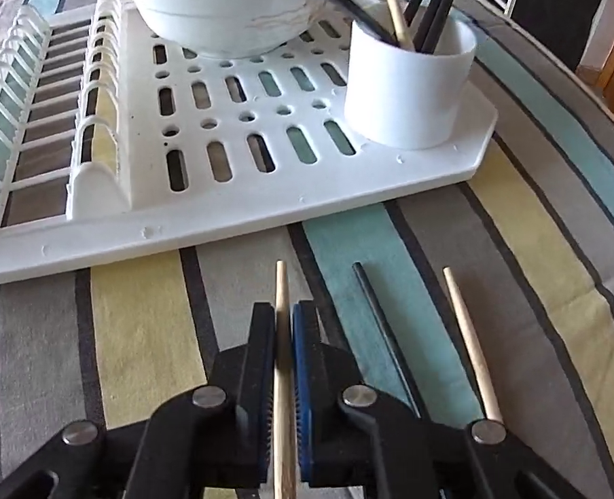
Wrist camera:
<question>Is the spot at (x=382, y=224) less than 0.16 m from the camera?
(1) No
(2) Yes</question>
<answer>1</answer>
<question>Is the spot at (x=15, y=234) nearer to the camera than the spot at (x=93, y=396), or the other way round?
(1) the spot at (x=15, y=234)
(2) the spot at (x=93, y=396)</question>
<answer>2</answer>
<question>Is the spot at (x=233, y=303) at less than 0.072 m from the camera?
(1) No
(2) Yes</question>
<answer>1</answer>
